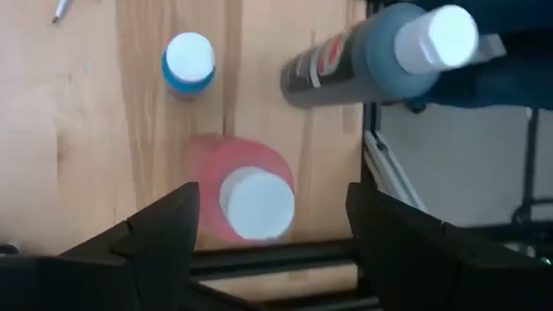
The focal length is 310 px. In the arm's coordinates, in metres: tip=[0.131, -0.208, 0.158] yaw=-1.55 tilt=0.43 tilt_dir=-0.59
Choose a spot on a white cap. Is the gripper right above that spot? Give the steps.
White cap: at (436, 40)
Going straight down, the gripper lands at: (271, 192)
Error right in the picture ≈ 0.076 m
Error up in the picture ≈ 0.064 m
Picture right, in the arm's axes = (cos(yaw), sin(yaw)) = (cos(-1.55), sin(-1.55)) = (0.021, -1.000)
Picture up, in the arm's axes = (-sin(yaw), cos(yaw)) = (1.000, 0.021)
Move = error right · picture right + error up · picture up = 0.076 · (0.021, -1.000) + 0.064 · (1.000, 0.021) = (0.066, -0.075) m
New position = tip + move = (0.131, -0.208) + (0.066, -0.075) = (0.197, -0.283) m
Length of the move = √(0.066² + (-0.075)²) = 0.100 m
Lined up (within 0.02 m)? 0.100 ≥ 0.02, so no
